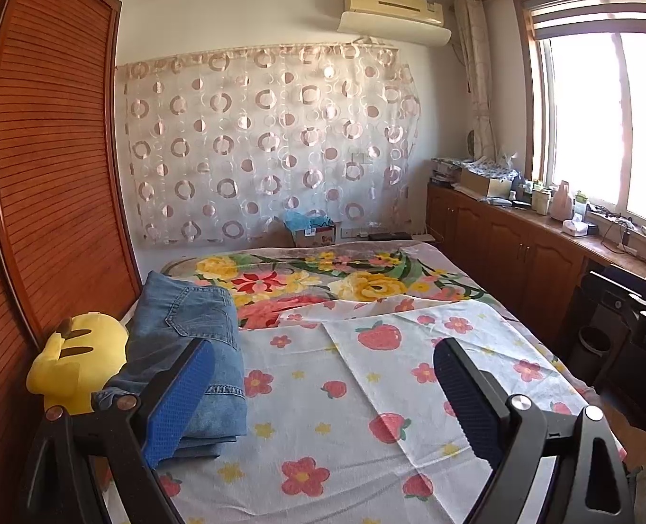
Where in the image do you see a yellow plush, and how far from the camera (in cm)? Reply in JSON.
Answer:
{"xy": [77, 359], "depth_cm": 45.0}

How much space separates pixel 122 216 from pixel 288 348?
106.1 centimetres

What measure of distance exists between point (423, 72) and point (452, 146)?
653mm

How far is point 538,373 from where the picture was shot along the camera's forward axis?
0.355 meters

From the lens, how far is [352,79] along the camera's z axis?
178.3 centimetres

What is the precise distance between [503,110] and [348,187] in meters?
1.333

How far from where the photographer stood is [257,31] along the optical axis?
154.3cm

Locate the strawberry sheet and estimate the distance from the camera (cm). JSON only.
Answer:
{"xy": [354, 421], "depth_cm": 32.0}

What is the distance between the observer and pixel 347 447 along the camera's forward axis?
0.284 metres

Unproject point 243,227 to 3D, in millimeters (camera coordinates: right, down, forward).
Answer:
(-566, -245, 2048)

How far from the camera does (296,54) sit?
1655mm

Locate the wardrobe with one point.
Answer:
[46,160]

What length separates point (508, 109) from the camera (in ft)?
5.146

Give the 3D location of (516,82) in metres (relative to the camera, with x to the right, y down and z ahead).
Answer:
(1.334, -1.245, 1.411)

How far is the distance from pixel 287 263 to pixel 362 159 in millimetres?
1091

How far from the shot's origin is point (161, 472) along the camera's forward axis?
0.236 meters

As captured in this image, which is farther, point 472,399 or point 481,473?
point 481,473

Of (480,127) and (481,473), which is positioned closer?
(481,473)

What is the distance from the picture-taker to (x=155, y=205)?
73.51 inches
